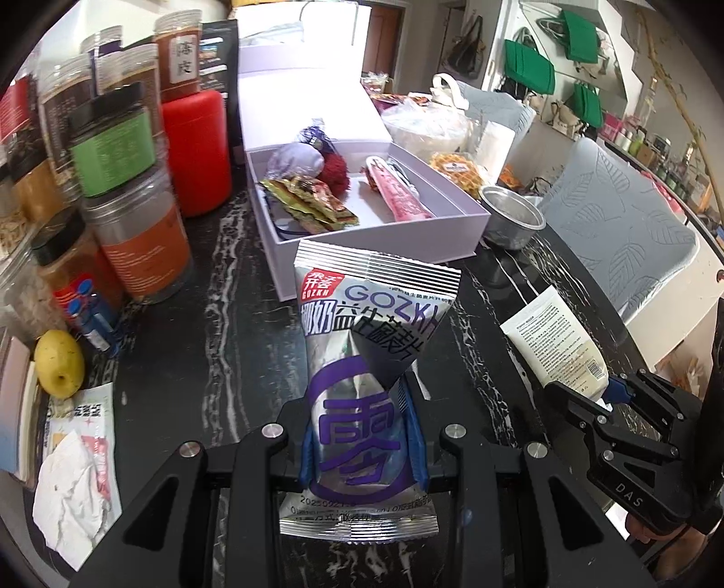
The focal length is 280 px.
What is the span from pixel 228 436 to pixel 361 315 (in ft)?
0.437

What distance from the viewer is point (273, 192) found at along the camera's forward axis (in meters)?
0.242

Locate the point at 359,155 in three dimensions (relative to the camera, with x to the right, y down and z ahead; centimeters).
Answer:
(-0.2, -22.8, 37.8)

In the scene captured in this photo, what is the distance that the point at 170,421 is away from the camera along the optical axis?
0.485 feet

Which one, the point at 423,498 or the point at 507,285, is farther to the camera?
the point at 507,285

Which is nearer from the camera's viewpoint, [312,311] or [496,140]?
[312,311]

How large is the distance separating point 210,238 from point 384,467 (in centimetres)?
29.1

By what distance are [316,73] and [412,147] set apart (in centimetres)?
24.1

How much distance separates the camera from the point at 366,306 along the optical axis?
0.308 ft

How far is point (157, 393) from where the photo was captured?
15.8 cm

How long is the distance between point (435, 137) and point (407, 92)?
3413 mm

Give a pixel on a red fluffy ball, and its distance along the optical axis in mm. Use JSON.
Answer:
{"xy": [335, 172], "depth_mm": 304}

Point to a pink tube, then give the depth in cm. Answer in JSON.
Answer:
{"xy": [398, 199], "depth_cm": 30.4}

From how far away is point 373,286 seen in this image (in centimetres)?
10.1

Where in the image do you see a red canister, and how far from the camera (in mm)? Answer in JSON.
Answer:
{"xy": [194, 149], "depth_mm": 233}

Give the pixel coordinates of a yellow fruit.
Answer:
[58,369]

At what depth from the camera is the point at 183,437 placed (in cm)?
14.4

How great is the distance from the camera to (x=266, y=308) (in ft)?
0.729

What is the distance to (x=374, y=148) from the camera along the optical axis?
0.379m

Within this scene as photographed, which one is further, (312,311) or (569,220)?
(569,220)

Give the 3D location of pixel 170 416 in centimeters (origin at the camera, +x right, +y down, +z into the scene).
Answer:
(-13.4, 7.7, 15.0)

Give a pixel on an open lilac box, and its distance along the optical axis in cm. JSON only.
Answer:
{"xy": [394, 246], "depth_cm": 23.8}
